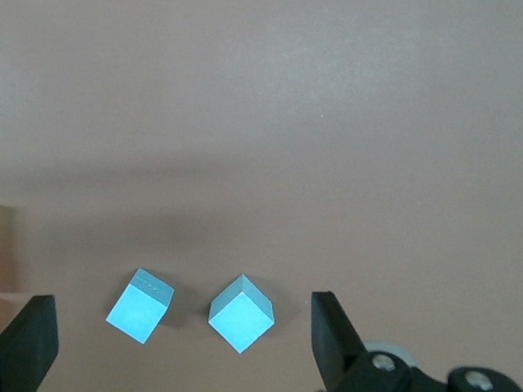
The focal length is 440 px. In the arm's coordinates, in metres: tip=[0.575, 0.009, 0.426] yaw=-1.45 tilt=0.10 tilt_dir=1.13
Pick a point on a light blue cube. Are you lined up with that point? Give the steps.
Light blue cube: at (140, 307)
Going straight down, the gripper lands at: (230, 164)
Offset right in the image ≈ -0.115 m
Offset up in the image ≈ -0.176 m
Image right, in the arm's axes = (cos(yaw), sin(yaw)) = (cos(-1.45), sin(-1.45)) = (0.121, -0.993)
Image up, in the arm's axes = (-sin(yaw), cos(yaw)) = (0.993, 0.121)
Move = offset right × image right + offset up × image up = -0.115 × (0.121, -0.993) + (-0.176) × (0.993, 0.121) = (-0.189, 0.093) m
New position = tip + move = (0.575, 0.009) + (-0.189, 0.093) = (0.386, 0.102) m
Length of the move = √((-0.189)² + 0.093²) = 0.211 m
Lined up (within 0.02 m)? 0.211 ≥ 0.02, so no
